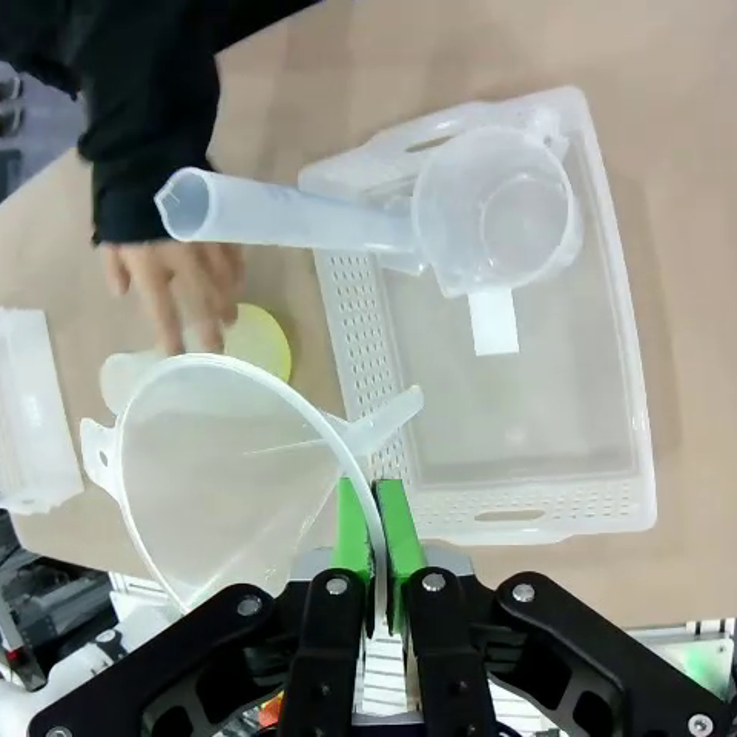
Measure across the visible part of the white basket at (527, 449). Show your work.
Real size ≈ 21.6 cm
Opposite edges: (337, 361), (630, 301)
Size in pixels = √((630 - 337)² + (361 - 301)²) = 299 px
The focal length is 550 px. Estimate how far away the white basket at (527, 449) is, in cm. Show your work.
Depth = focal length × real size / size in pixels = 550 × 21.6 / 299 = 39.7 cm
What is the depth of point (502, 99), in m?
0.39
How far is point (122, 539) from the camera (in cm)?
71.2
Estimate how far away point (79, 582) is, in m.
2.08
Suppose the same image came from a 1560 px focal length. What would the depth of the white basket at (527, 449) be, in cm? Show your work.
Depth = focal length × real size / size in pixels = 1560 × 21.6 / 299 = 112.7 cm
